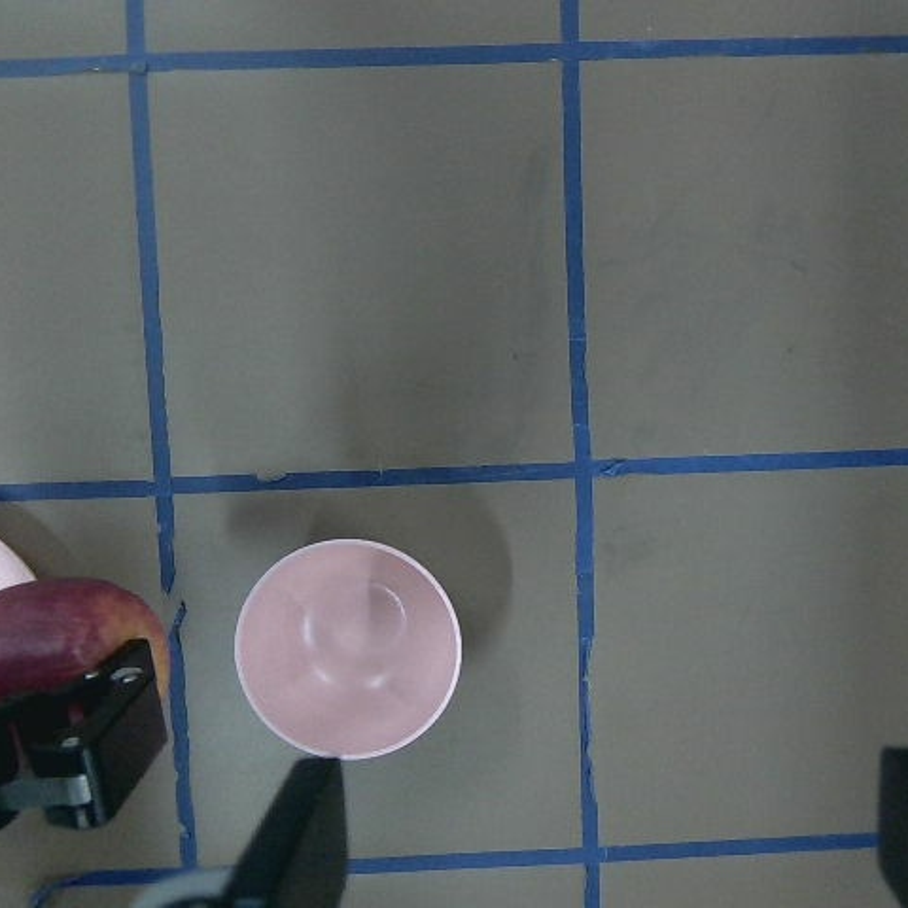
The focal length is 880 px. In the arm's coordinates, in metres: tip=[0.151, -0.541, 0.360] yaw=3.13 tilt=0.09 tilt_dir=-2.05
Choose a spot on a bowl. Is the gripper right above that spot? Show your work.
Bowl: at (345, 634)
Spot straight below the gripper: (544, 540)
Error right in the picture ≈ -0.118 m
Error up in the picture ≈ -0.053 m
Picture right, in the arm's axes = (cos(yaw), sin(yaw)) = (cos(3.13), sin(3.13)) = (-1.000, 0.012)
Picture up, in the arm's axes = (-sin(yaw), cos(yaw)) = (-0.012, -1.000)
Move = error right × picture right + error up × picture up = -0.118 × (-1.000, 0.012) + (-0.053) × (-0.012, -1.000) = (0.119, 0.052) m
New position = tip + move = (0.151, -0.541) + (0.119, 0.052) = (0.270, -0.489) m
Distance to move = √(0.119² + 0.052²) = 0.130 m
Lined up (within 0.02 m)? 0.130 ≥ 0.02, so no
